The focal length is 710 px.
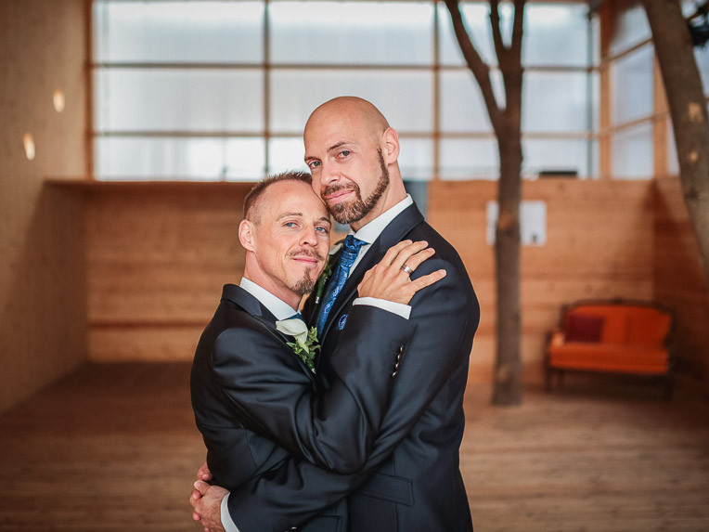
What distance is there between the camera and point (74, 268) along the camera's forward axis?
912cm

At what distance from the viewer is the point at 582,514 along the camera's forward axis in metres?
4.27

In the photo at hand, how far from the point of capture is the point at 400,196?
2.08m

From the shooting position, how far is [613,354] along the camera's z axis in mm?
7214

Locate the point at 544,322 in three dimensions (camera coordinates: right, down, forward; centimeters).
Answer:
(217, 65, 813)

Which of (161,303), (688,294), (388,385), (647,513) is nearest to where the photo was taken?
(388,385)

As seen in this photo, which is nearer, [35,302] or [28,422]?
[28,422]

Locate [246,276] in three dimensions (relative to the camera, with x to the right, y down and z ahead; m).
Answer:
(-0.31, 0.03, 2.02)

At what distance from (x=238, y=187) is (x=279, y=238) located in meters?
6.99

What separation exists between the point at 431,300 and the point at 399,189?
48 centimetres

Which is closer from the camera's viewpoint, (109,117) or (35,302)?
(35,302)

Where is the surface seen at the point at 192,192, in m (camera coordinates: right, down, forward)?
(-2.21, -1.00, 9.67)

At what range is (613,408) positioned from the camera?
6.85 m

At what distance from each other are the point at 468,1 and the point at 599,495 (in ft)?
25.8

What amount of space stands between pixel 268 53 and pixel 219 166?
179 cm

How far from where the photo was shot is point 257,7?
1025 centimetres

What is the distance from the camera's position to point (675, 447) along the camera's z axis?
18.3 ft

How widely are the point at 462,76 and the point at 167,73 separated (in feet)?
14.1

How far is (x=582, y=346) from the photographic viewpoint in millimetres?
7397

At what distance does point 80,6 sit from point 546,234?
22.8ft

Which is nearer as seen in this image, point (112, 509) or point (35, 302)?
point (112, 509)

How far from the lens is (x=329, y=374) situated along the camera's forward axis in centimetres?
168

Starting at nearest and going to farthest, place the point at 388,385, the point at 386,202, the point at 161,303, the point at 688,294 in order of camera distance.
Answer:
the point at 388,385 → the point at 386,202 → the point at 688,294 → the point at 161,303
